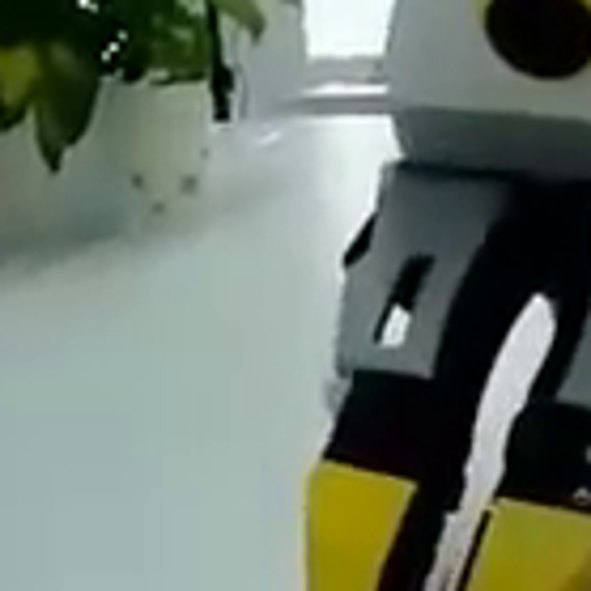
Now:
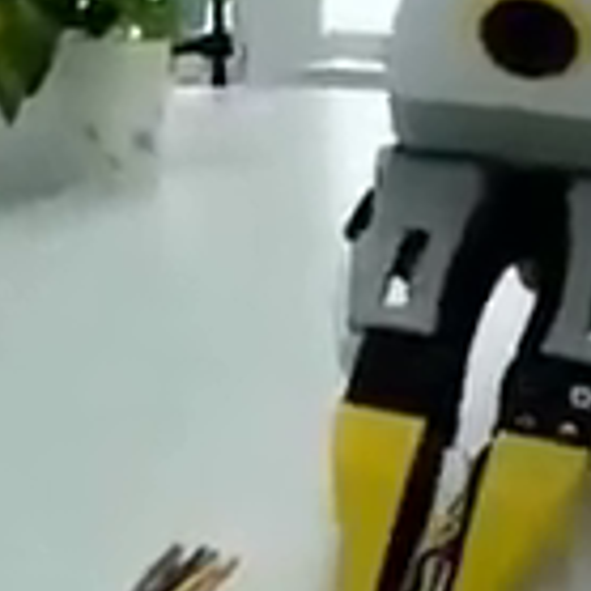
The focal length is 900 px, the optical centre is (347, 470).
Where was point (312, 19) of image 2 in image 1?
[299, 47]
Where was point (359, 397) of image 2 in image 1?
moved
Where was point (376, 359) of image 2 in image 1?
moved
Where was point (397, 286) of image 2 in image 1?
moved
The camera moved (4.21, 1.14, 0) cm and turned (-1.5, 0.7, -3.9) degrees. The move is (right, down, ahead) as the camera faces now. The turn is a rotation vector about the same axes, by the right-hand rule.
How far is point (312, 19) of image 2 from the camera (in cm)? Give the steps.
Match in image 1: (299, 47)
Lens distortion: too large to triangulate
Depth by eye ≈ 490.7 cm
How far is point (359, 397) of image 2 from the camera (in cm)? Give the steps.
Match in image 1: it moved, so can't triangulate
Depth by eye ≈ 19.7 cm
